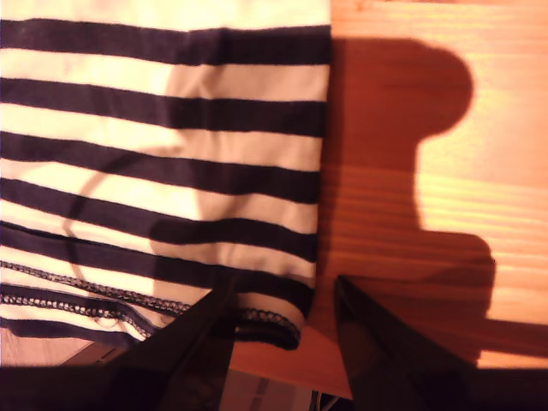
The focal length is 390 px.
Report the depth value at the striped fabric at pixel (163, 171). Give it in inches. 5.1 in
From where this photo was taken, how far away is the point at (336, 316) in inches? 4.9 in
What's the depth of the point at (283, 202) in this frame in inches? 4.8 in
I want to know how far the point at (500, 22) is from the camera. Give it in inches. 3.8 in
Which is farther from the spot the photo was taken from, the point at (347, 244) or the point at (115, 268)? the point at (115, 268)
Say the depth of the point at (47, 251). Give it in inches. 6.0 in
